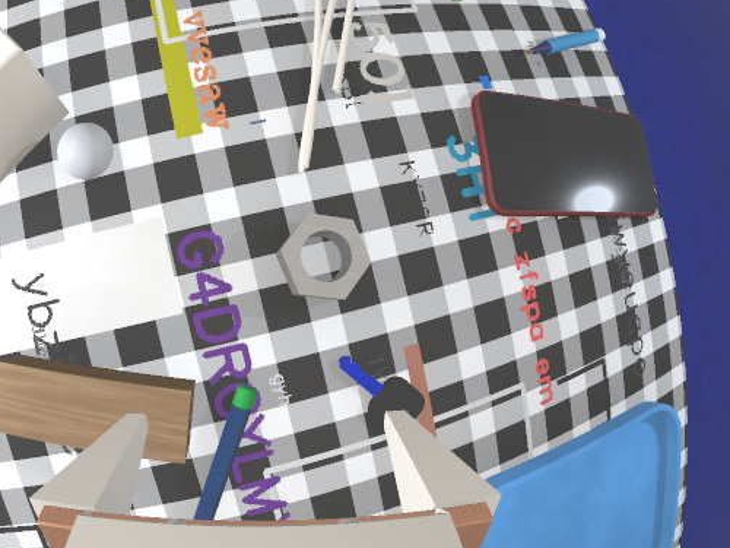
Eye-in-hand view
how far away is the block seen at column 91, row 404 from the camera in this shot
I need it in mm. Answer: It's roughly 175mm from the lens.
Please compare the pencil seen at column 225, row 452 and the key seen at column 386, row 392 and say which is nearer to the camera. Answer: The pencil is in front.
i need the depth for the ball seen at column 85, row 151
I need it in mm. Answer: It's about 184mm away.
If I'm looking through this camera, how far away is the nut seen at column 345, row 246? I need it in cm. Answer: Somewhere near 23.2cm.
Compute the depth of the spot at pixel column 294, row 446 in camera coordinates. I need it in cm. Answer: Depth: 23.1cm.
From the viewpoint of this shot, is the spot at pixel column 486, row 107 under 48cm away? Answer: Yes
